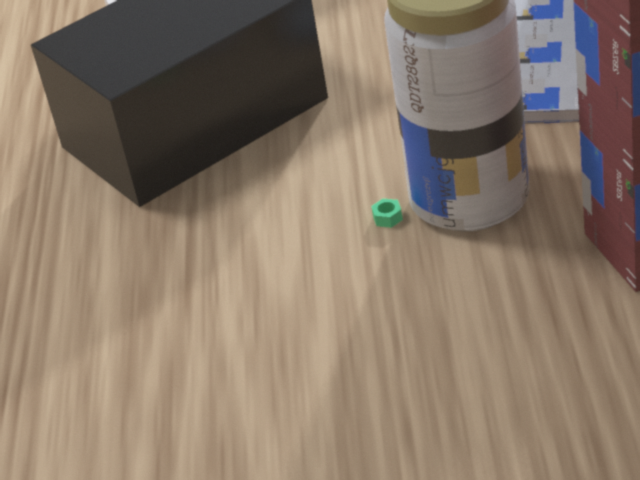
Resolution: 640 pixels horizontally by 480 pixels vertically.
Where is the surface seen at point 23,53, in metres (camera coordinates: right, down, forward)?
(-0.211, -0.133, 1.130)

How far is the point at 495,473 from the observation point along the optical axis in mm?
768

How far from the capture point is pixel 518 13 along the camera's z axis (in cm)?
105.9

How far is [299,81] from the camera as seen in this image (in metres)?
1.008

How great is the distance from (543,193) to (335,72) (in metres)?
0.195

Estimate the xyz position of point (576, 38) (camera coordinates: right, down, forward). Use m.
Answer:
(0.131, -0.103, 0.808)

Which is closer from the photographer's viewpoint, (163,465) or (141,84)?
(163,465)

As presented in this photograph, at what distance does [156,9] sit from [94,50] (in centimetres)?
5.3

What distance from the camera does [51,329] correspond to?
35.30 inches

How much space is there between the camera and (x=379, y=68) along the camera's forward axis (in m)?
1.051

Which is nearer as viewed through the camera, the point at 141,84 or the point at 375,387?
the point at 375,387

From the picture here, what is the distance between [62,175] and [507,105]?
0.306 meters

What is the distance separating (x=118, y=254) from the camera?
0.940m

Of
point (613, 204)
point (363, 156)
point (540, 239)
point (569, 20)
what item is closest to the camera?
point (613, 204)

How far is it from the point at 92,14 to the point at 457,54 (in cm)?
27.8

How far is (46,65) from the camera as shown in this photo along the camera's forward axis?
0.977m

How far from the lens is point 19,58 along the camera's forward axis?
1.125 metres

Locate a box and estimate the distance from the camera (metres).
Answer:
(177, 84), 0.946 metres
